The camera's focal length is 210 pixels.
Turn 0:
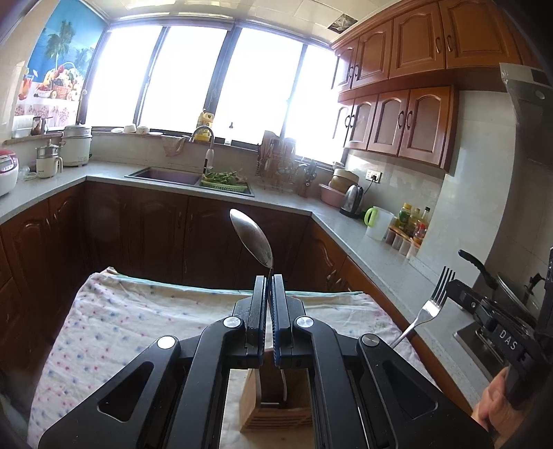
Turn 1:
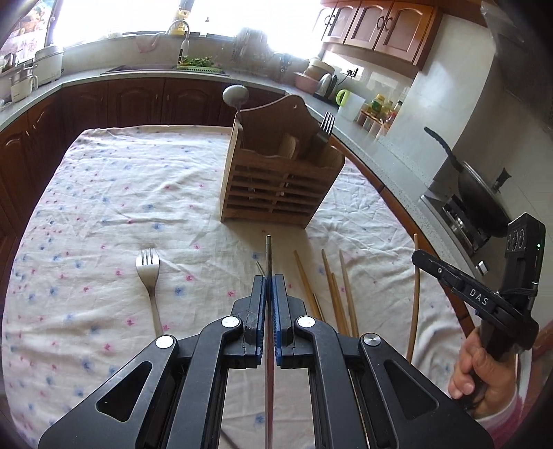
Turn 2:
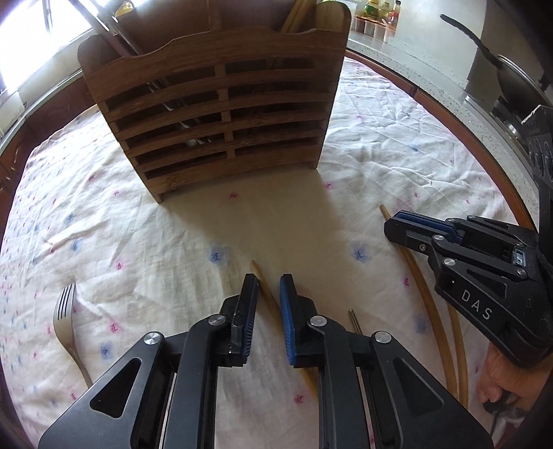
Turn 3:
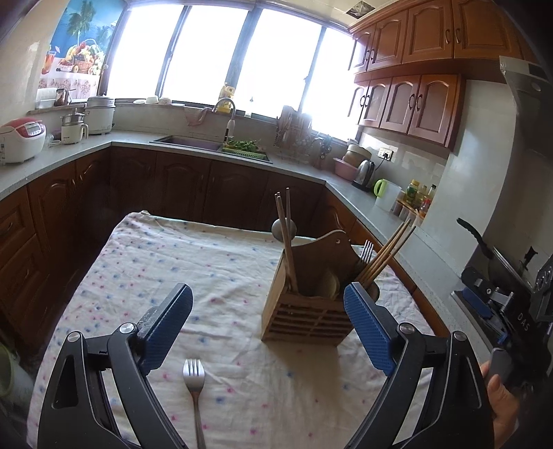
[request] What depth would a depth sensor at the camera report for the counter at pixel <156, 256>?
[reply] 39.9 cm
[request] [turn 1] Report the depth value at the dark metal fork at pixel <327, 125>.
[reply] 28.4 cm
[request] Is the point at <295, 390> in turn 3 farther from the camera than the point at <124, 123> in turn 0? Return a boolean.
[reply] false
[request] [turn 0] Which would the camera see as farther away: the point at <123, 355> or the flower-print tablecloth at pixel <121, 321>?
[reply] the flower-print tablecloth at pixel <121, 321>
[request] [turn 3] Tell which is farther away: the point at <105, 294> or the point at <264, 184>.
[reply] the point at <264, 184>
